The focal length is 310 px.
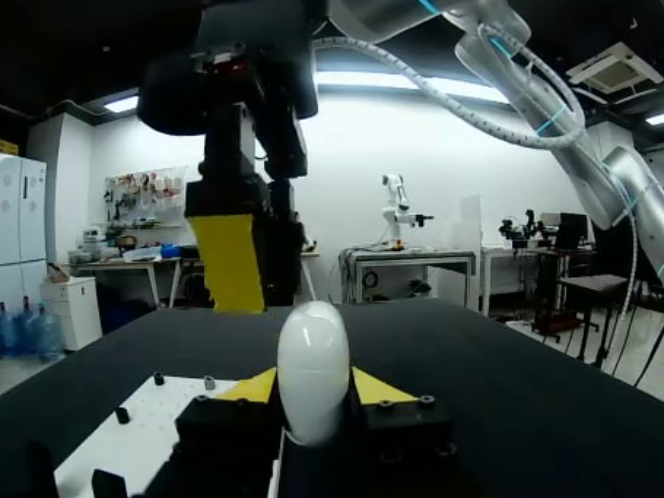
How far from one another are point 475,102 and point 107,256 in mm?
4557

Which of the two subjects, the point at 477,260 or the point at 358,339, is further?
the point at 477,260

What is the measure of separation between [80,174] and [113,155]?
495mm

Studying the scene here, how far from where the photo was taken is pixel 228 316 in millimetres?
588

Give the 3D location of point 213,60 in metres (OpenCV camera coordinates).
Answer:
(-0.043, -0.071, 0.094)

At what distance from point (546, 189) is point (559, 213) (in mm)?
361

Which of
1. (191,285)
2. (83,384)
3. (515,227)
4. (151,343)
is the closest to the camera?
(83,384)

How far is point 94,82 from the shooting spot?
7.860 ft

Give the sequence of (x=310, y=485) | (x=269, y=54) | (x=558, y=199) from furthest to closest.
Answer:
(x=558, y=199) > (x=310, y=485) > (x=269, y=54)

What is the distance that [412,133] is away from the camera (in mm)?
3158

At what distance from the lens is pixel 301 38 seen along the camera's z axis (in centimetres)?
13.4

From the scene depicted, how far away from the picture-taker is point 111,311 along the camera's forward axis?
235.0 cm

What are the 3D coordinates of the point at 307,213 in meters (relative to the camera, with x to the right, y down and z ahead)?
(-0.247, -0.351, 3.071)

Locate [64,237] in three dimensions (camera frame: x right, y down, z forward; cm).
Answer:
(-299.7, -15.2, 250.2)

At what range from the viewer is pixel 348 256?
2571 millimetres

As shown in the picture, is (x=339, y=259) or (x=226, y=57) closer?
(x=226, y=57)

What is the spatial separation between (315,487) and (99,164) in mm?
4207

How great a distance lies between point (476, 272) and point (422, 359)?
2.333 m

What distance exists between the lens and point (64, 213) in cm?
250.7

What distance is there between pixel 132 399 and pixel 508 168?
3946 millimetres

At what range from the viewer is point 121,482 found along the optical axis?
0.091 meters

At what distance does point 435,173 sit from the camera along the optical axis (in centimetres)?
315.6
